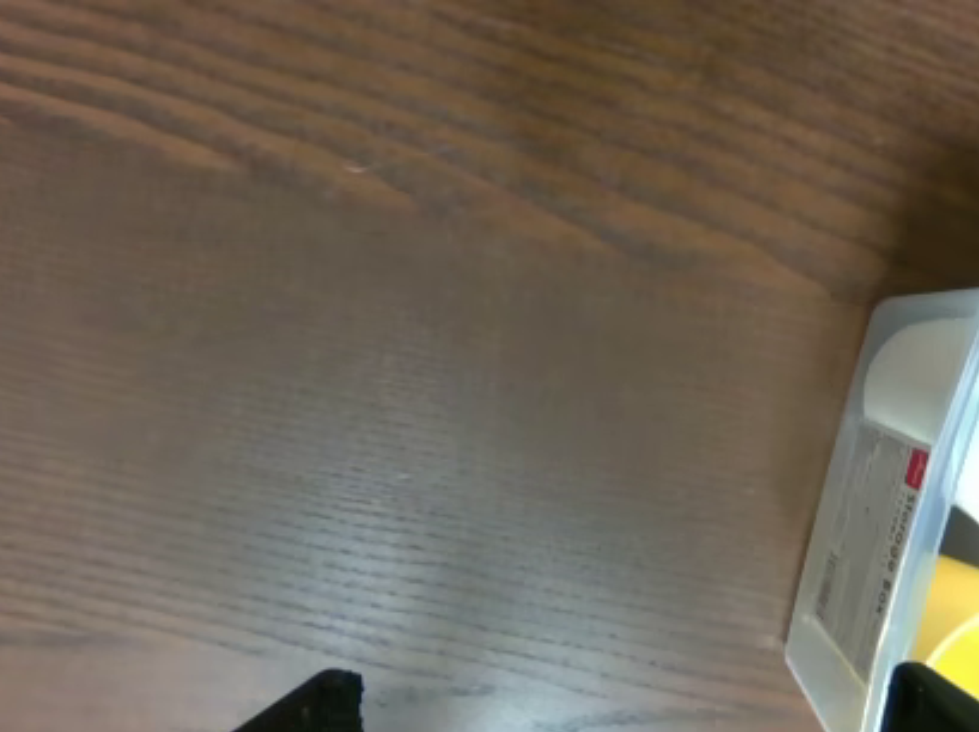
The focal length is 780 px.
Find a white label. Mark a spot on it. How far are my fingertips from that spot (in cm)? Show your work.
Where the fingertips would meet: pixel (597, 707), depth ≈ 9.5 cm
White label: pixel (884, 477), depth ≈ 26.1 cm
Forward = object depth - fingertip depth = 26.1 - 9.5 = 16.6 cm
Right of the fingertips ≈ 9.5 cm
Down from the fingertips ≈ -1.9 cm
Distance = sqrt(forward^2 + right^2 + down^2) = sqrt(16.6^2 + 9.5^2 + (-1.9)^2) = 19.2 cm
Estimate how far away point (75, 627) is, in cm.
29.2
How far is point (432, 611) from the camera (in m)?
0.31
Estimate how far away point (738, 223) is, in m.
0.30
